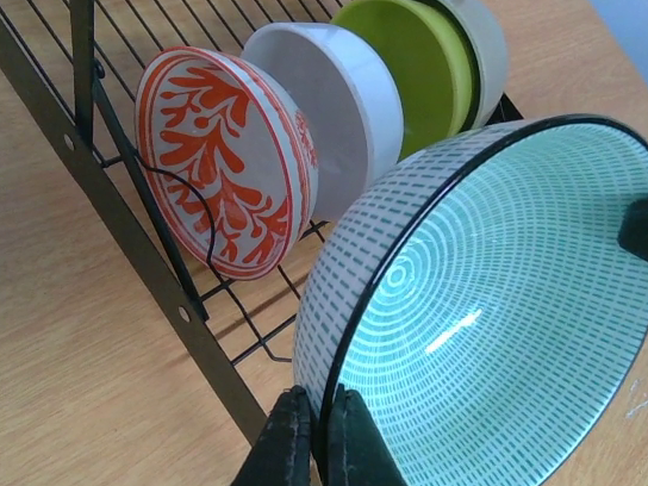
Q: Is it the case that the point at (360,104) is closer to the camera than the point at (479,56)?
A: Yes.
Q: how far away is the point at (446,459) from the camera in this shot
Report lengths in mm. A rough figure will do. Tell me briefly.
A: 143 mm, roughly.
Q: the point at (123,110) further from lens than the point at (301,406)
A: Yes.
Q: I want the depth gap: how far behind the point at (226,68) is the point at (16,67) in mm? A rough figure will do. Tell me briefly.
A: 35 mm behind.
